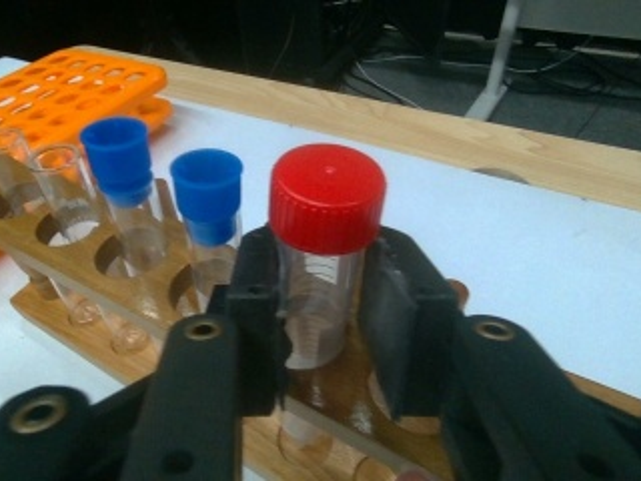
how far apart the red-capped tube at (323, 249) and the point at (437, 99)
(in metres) 1.694 m
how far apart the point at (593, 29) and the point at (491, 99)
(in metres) 0.316 m
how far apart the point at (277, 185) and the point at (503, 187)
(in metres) 0.245 m
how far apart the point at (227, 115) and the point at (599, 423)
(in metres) 0.344 m
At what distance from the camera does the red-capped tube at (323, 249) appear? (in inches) 2.6 in
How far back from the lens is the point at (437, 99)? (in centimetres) 162.5 cm
